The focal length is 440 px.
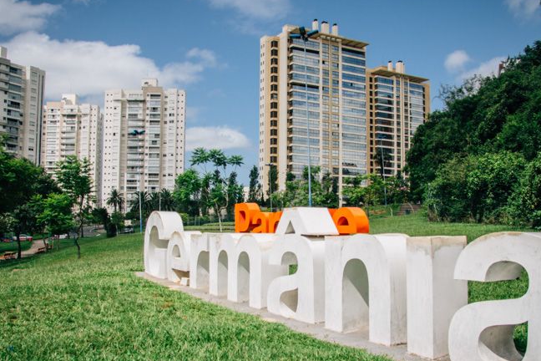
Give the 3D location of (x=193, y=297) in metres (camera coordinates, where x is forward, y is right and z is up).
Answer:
(9.81, -1.76, -2.68)

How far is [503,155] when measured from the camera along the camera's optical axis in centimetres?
3000

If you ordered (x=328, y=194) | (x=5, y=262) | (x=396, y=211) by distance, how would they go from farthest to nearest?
(x=328, y=194) → (x=396, y=211) → (x=5, y=262)

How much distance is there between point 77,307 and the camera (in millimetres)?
8485

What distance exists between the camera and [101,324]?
708 centimetres

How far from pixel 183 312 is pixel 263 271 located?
5.94 feet

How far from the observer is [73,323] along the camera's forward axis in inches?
283

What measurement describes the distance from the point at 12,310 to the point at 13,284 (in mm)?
5107

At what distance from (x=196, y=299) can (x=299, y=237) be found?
3186mm

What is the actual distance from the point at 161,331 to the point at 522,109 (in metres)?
35.4

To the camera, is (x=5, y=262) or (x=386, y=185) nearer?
(x=5, y=262)

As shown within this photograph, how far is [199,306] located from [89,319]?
2.12m

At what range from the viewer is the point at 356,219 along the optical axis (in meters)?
12.1

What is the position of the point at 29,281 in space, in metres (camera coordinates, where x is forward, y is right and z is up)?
(13.67, -7.65, -3.21)

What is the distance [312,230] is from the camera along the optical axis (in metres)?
10.8

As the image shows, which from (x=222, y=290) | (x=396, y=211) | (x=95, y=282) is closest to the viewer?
(x=222, y=290)

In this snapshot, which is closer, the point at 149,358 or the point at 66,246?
the point at 149,358

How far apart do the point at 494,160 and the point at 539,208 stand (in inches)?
280

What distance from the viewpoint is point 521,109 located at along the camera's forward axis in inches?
1347

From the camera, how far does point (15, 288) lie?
1147 cm

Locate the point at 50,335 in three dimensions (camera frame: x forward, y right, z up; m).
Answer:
(6.40, -3.29, -2.32)

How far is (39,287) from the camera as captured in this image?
38.0 ft
